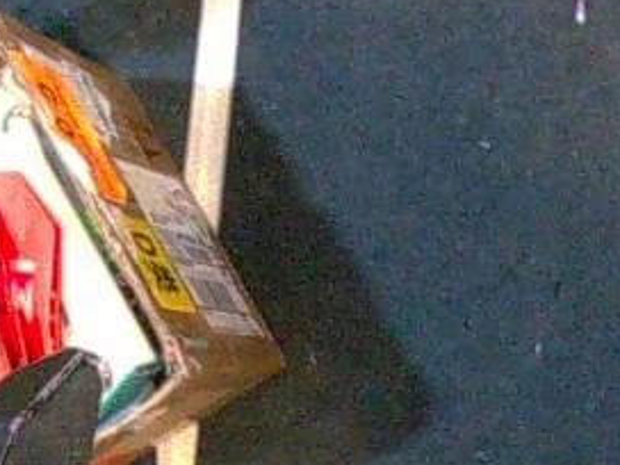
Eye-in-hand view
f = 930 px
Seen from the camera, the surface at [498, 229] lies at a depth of 68.7 cm.
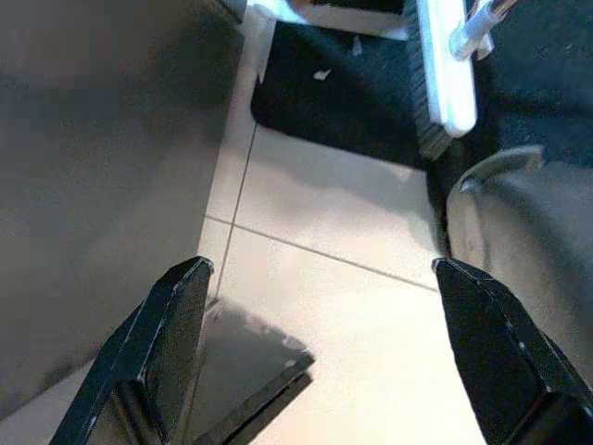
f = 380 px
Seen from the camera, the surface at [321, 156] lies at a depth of 63.3 cm.
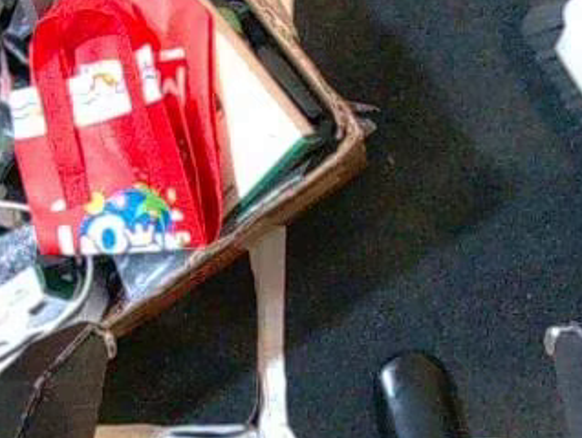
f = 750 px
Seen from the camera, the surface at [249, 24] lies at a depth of 55.1 cm.
